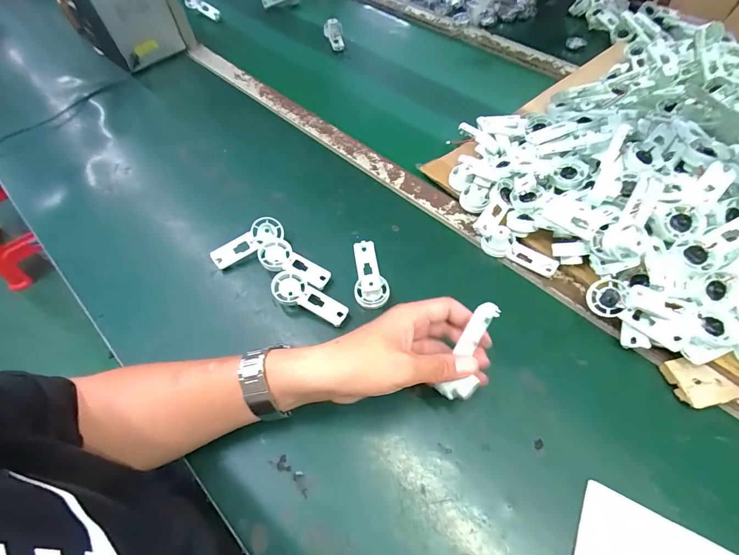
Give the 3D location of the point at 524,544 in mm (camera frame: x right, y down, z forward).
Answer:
(128, 222, 305)

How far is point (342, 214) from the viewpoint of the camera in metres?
0.51

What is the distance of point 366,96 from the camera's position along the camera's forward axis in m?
0.76

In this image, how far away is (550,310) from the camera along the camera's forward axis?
42.6 cm

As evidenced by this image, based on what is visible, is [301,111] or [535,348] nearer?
[535,348]

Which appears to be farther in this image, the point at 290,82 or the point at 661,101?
the point at 290,82

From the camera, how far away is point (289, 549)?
0.31m

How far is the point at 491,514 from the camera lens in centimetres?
31.8

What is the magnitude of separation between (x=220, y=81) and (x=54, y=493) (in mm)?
706

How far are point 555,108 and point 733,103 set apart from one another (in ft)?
0.81

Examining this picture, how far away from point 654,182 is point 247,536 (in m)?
0.52

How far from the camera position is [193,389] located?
302mm

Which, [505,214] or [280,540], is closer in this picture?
[280,540]

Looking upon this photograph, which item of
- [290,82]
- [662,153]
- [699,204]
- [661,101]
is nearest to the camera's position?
[699,204]

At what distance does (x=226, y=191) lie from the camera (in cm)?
59.5

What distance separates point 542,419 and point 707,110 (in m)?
0.49

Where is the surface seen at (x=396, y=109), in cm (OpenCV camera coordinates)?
(5.7, -35.1, 76.7)

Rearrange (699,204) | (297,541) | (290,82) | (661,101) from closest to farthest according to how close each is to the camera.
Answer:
1. (297,541)
2. (699,204)
3. (661,101)
4. (290,82)

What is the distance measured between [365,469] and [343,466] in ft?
0.07

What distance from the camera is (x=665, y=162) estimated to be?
42.2 cm

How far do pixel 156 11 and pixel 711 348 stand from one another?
0.93 m

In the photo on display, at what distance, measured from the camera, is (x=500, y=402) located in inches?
14.52

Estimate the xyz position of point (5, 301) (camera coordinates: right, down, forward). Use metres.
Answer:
(-1.209, 0.079, 1.220)
